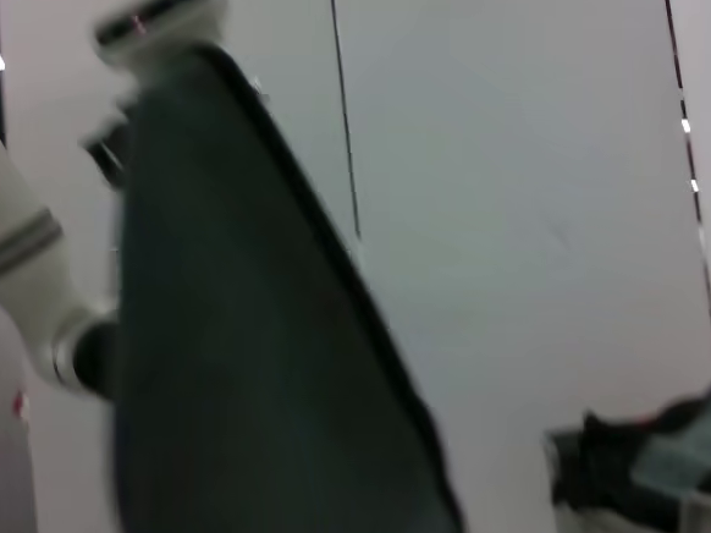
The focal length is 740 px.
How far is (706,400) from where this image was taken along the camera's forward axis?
0.63m

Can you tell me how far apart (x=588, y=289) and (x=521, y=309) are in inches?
3.29

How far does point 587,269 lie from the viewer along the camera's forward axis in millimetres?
876

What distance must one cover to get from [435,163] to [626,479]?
44.8 centimetres

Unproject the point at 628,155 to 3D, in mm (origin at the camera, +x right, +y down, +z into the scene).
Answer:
(325, -132, 887)

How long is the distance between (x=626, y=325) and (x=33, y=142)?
718 mm

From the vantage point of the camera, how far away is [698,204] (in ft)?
2.90

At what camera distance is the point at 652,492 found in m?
0.52

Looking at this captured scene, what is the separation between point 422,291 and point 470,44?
11.88 inches

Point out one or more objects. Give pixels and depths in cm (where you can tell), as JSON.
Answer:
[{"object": "storage box", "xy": [632, 515], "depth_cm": 53.2}, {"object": "lighter teal cloth", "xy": [693, 435]}, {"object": "towel", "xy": [241, 368]}]

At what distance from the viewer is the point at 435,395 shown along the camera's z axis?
85.9 cm

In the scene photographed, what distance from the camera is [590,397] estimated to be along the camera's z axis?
34.16 inches

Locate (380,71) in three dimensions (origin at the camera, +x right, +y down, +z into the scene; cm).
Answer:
(3.0, -23.2, 88.3)

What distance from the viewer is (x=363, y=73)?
0.88 meters

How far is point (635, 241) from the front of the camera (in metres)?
0.88
